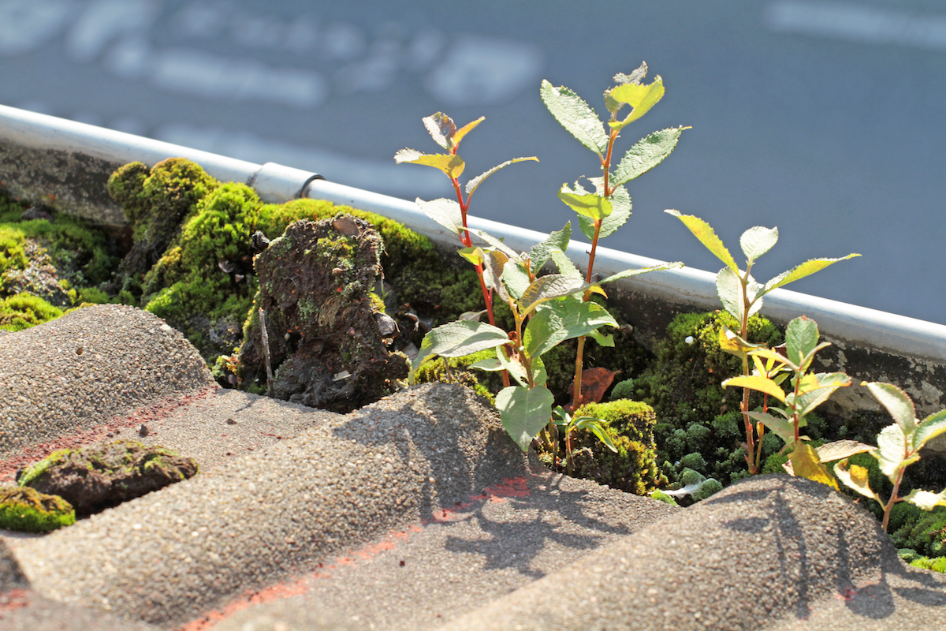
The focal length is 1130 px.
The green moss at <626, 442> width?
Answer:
~4.8 cm.
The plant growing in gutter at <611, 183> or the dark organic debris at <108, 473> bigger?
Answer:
The plant growing in gutter.
